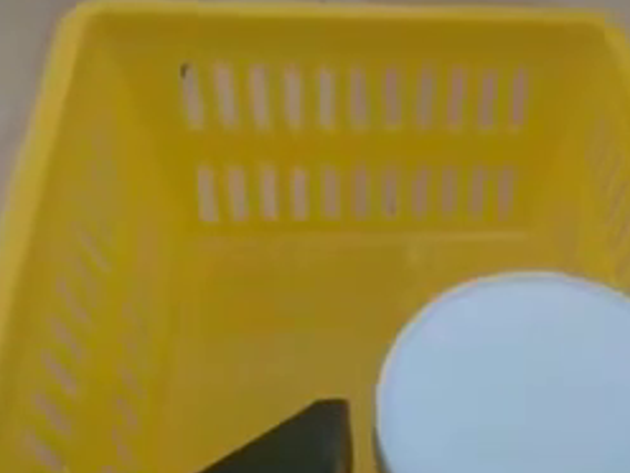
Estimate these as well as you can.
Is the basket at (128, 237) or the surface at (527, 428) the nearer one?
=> surface at (527, 428)
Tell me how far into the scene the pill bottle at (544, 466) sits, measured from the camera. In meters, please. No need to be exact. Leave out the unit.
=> 0.09
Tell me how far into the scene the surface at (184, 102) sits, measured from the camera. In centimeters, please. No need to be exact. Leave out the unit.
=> 18
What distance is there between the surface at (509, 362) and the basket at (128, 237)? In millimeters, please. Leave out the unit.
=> 93
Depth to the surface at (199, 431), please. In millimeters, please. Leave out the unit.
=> 171
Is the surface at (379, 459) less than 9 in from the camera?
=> Yes
